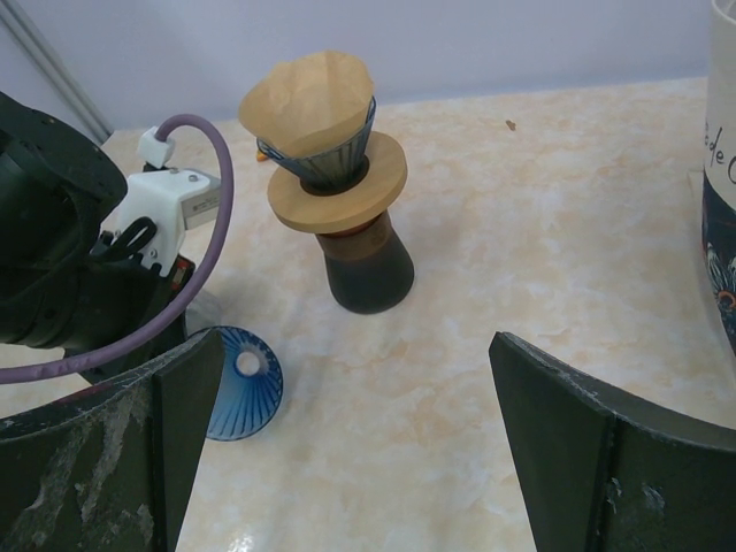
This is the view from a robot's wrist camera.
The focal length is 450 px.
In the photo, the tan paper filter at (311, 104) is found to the left of the gripper.
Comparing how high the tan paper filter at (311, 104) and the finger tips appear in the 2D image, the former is higher.
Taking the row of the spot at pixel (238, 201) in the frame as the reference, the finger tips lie below it.
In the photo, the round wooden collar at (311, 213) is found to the left of the gripper.
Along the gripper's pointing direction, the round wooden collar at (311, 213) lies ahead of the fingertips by 18 centimeters.
